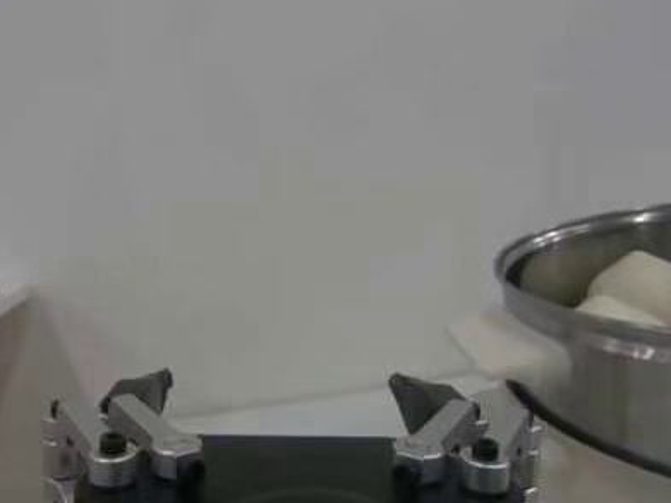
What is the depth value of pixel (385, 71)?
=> ~0.644 meters
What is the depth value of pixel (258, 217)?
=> ~0.665 meters
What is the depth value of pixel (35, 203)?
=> ~0.640 meters
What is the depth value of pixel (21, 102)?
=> ~0.615 meters
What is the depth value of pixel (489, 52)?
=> ~0.649 meters
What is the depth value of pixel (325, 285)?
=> ~0.689 meters
